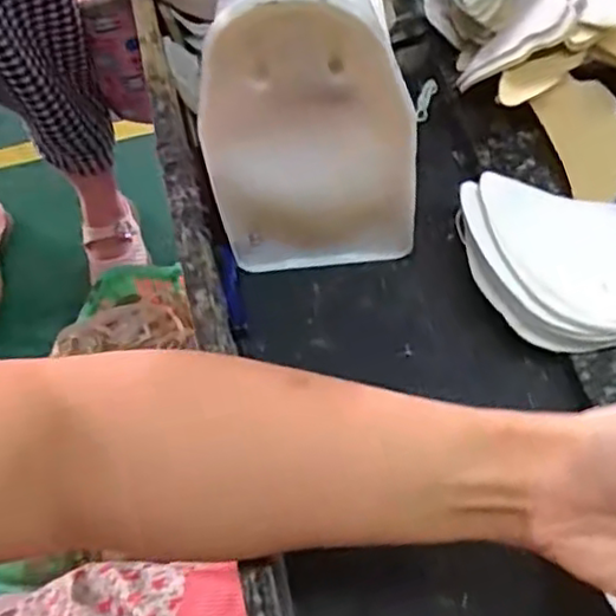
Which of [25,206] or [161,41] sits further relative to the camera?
[25,206]

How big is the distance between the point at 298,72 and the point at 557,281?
0.185m

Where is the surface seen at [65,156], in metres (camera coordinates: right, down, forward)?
(-0.355, -0.226, 1.148)

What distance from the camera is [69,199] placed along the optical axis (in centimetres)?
146.5

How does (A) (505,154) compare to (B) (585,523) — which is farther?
(A) (505,154)

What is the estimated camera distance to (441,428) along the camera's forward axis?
0.937 feet

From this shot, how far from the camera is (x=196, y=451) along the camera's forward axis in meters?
0.301

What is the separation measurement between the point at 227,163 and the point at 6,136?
4.365ft

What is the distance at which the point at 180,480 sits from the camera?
1.000ft

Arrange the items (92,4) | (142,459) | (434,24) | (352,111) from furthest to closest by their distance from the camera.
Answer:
(92,4), (434,24), (352,111), (142,459)

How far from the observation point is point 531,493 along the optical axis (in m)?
0.268

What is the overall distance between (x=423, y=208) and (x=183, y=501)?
27.6 centimetres

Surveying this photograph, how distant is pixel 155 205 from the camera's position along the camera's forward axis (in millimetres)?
1620

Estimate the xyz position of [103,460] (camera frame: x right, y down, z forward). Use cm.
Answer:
(-7.9, 5.8, 31.0)

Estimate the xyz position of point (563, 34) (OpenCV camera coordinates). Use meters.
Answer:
(0.164, -0.175, 0.477)

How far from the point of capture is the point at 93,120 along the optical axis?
1.065m

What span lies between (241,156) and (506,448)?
0.229m

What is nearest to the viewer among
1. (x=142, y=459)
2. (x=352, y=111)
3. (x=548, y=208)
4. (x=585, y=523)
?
(x=585, y=523)

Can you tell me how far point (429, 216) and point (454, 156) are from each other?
0.165 ft

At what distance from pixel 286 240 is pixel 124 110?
75.8 cm

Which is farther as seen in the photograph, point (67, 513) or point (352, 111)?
point (352, 111)

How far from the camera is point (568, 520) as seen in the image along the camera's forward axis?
0.262 metres

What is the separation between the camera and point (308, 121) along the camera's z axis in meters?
0.406
